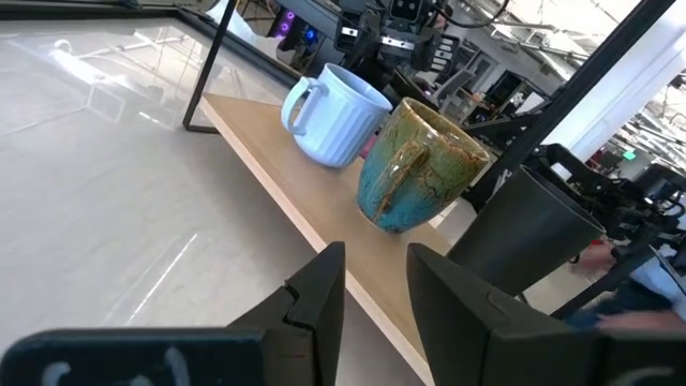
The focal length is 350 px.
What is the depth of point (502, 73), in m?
3.95
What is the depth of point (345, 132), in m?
0.36
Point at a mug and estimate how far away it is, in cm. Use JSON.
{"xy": [346, 108], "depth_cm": 34.2}
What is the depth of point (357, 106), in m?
0.34
